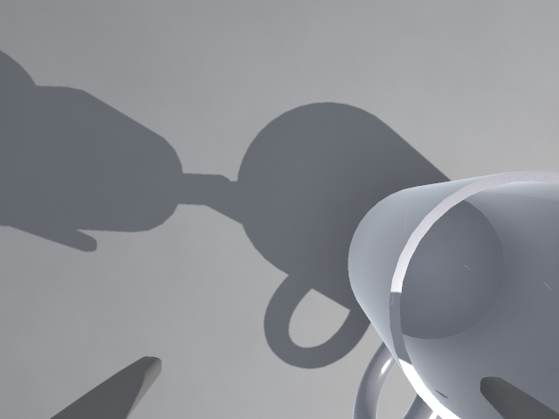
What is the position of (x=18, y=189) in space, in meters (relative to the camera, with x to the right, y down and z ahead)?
(-0.136, -0.010, 0.221)

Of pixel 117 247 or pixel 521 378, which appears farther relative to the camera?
pixel 117 247

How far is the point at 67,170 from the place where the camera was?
0.22 meters

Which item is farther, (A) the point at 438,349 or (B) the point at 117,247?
(B) the point at 117,247

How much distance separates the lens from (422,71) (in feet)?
0.70

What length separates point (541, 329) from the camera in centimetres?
16.7

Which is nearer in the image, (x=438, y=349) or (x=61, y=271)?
(x=438, y=349)

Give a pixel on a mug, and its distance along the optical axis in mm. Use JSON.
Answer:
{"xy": [461, 291], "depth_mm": 209}

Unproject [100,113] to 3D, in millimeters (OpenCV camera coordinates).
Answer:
(-92, -49, 219)

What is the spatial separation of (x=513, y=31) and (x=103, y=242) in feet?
0.76

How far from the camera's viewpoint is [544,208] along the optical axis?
0.15 metres

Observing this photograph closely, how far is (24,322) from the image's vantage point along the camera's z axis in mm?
222

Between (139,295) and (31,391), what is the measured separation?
0.08m

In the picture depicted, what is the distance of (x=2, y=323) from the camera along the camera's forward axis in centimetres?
22.2

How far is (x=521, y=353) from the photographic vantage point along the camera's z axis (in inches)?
6.59

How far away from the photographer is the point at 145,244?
219 mm

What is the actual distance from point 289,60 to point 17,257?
0.17m

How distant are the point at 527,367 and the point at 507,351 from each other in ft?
0.05
